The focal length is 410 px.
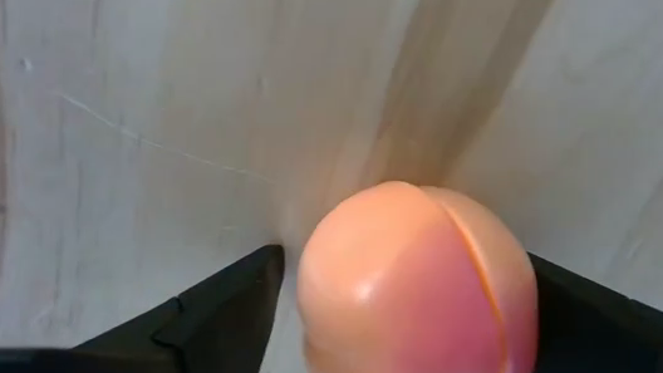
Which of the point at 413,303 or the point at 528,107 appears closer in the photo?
the point at 413,303

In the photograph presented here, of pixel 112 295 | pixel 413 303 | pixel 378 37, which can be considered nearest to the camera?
pixel 413 303

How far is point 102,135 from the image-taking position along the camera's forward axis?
0.324 ft

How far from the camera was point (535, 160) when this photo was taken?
104 mm

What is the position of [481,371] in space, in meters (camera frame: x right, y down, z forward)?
(0.028, 0.034, 0.072)

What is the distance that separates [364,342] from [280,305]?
0.174 ft

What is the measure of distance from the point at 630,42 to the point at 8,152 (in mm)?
151

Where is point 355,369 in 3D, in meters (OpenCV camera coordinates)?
(0.005, 0.034, 0.075)

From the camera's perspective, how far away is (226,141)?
100 millimetres

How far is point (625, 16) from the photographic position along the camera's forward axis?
9.2cm

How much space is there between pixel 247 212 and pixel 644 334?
0.285 ft

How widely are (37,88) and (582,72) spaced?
0.417 ft

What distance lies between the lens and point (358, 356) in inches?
2.90

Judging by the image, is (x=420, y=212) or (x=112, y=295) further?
(x=112, y=295)

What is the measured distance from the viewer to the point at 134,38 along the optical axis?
0.09 metres

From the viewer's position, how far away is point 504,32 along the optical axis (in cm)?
9.3

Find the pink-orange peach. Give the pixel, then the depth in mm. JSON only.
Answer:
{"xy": [420, 300], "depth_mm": 71}

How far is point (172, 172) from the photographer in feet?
0.34
